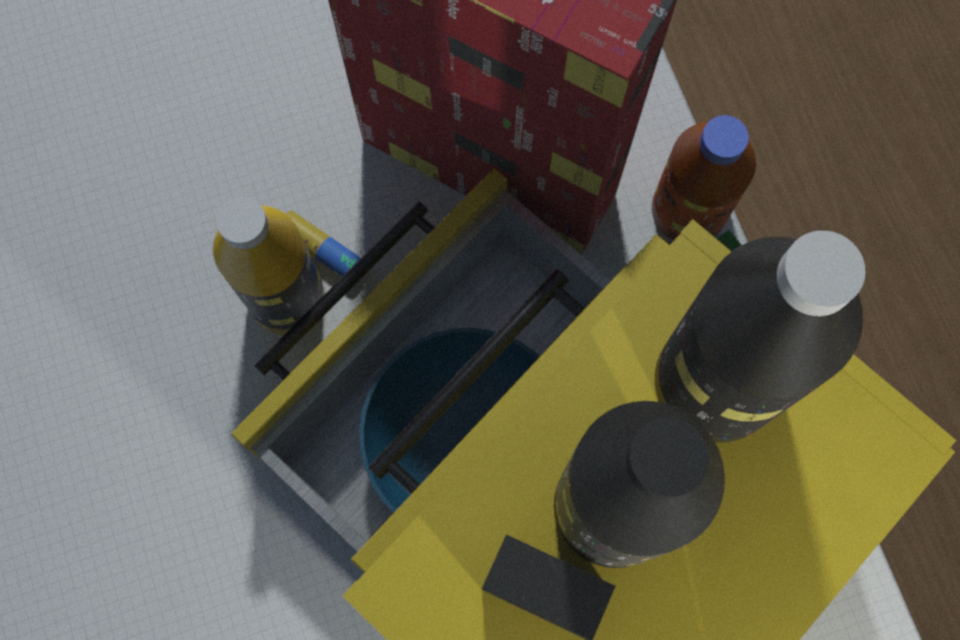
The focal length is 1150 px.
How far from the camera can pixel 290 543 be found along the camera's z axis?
0.832 metres

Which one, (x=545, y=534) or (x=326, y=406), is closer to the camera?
(x=545, y=534)

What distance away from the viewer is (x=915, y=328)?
1522 mm

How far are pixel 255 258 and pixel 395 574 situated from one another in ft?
0.774

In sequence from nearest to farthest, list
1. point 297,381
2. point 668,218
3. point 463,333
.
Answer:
point 297,381
point 463,333
point 668,218

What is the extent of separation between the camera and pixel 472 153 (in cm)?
80.9

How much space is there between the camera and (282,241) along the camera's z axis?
0.742m

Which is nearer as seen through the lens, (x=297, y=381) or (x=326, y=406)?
(x=297, y=381)

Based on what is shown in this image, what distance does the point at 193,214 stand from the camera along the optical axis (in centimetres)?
89.7

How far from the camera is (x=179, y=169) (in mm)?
906

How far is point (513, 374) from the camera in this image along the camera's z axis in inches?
32.65

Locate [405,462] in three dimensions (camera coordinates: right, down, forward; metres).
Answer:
(-0.053, 0.102, 0.823)

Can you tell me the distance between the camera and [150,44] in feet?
3.065

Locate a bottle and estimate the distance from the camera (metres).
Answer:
(764, 332), 0.465 metres

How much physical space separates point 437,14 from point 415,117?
0.538ft

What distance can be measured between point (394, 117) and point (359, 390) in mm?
201

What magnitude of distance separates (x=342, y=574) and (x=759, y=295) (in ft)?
1.520

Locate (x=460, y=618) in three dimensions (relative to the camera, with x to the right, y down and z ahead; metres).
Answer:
(-0.010, 0.156, 0.600)
